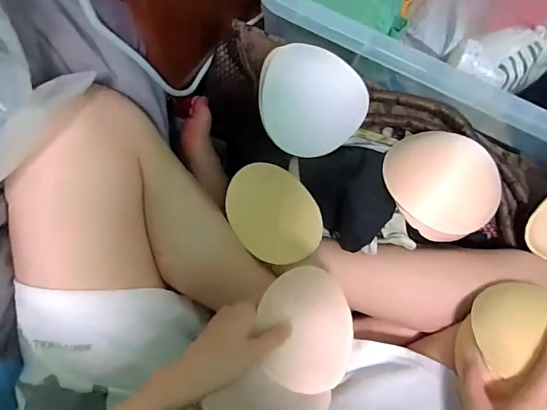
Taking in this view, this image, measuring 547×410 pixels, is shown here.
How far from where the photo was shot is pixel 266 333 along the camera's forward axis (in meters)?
0.388

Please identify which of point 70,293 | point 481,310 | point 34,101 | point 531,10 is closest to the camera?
point 34,101

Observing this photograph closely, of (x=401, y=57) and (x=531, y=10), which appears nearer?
(x=401, y=57)

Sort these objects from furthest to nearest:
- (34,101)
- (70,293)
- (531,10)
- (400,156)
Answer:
1. (531,10)
2. (400,156)
3. (70,293)
4. (34,101)

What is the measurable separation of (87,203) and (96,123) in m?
0.073

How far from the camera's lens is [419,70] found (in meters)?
0.464

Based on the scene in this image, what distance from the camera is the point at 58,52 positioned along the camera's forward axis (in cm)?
38.4

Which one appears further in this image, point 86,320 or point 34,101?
point 86,320

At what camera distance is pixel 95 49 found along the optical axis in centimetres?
40.3

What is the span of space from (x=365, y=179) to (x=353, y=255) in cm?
10.9

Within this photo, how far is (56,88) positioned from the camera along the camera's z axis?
0.333 m

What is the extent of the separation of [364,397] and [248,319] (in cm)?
17.8

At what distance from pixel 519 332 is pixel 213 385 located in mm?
311

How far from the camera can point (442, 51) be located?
523 mm

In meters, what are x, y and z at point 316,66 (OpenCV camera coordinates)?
(0.049, -0.155, 0.457)

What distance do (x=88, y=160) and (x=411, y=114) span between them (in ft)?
1.310

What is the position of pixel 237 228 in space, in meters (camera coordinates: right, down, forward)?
(-0.042, 0.028, 0.471)

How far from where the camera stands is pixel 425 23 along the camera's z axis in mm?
538

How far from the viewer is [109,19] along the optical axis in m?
0.466

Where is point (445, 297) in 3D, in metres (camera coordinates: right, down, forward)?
(0.206, 0.111, 0.486)

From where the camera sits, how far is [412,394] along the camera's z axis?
1.454 ft

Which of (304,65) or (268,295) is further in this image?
(304,65)

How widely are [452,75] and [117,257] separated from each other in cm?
41.1
